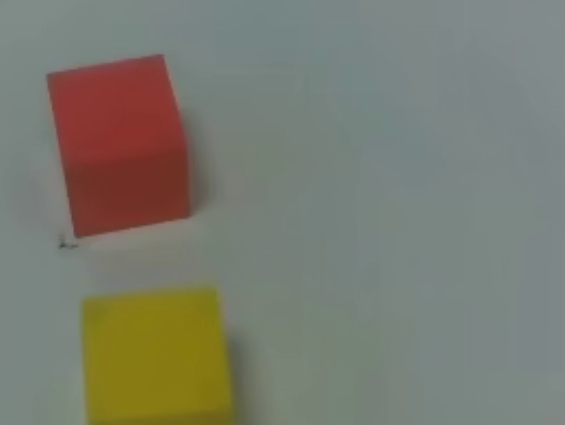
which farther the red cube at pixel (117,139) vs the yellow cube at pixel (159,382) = The red cube.
